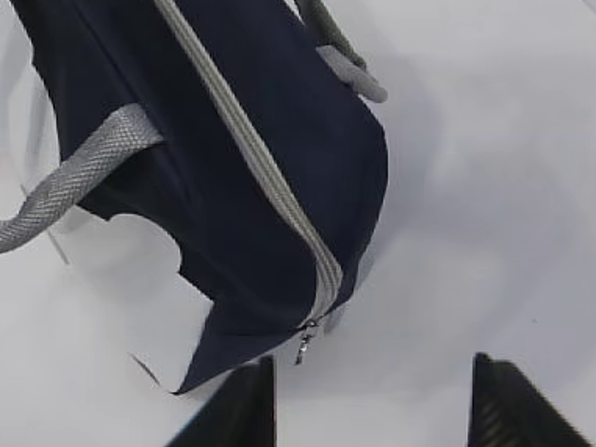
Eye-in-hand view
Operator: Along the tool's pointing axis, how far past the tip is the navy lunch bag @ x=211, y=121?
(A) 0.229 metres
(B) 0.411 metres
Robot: A
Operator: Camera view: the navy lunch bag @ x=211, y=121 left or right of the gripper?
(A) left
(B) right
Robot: A
